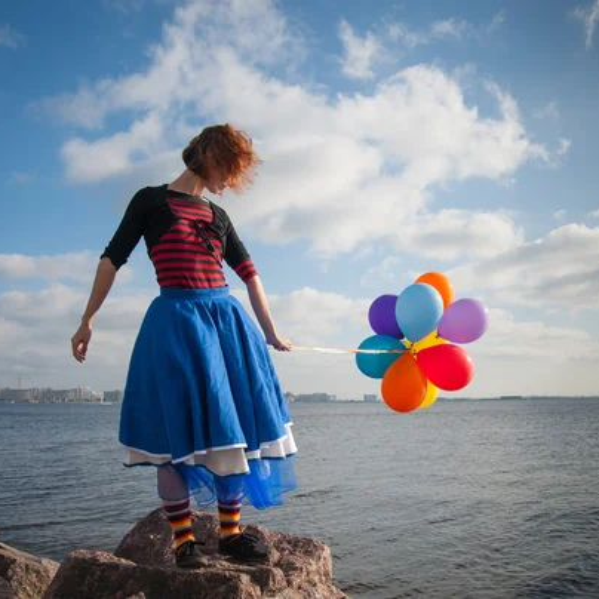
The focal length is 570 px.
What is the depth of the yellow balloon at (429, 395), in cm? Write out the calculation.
Endpoints: (430, 382), (420, 409)
Actual size ≈ 31.8 cm
Apparent size = √((430 − 420)² + (409 − 382)²) = 29 px
Depth = focal length × actual size ÷ apparent size = 570 × 31.8 ÷ 29 = 625.0 cm
